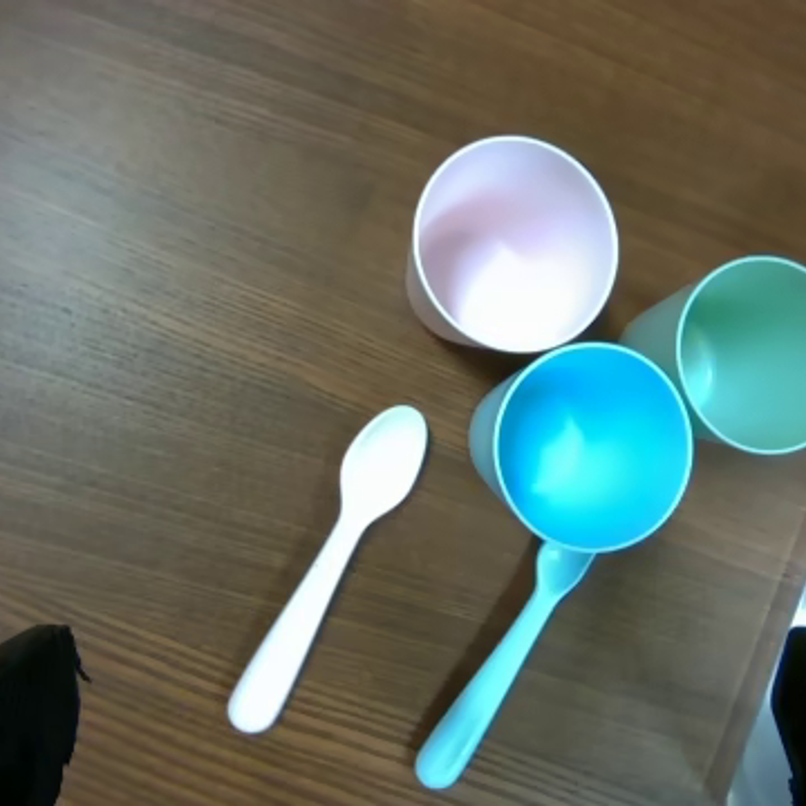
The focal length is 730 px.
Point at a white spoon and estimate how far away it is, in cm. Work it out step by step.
Pixel: (381, 462)
Edges: (248, 731), (410, 409)
Apparent size = sqrt((410 - 248)^2 + (731 - 409)^2) = 360 px
Physical size: about 15.8 cm
Depth = focal length * physical size / apparent size = 730 * 15.8 / 360 = 32.0 cm
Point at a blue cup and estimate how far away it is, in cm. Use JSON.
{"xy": [580, 433], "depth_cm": 33.7}
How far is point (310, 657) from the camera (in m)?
0.33
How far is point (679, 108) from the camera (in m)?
0.36
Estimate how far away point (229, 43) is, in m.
0.33
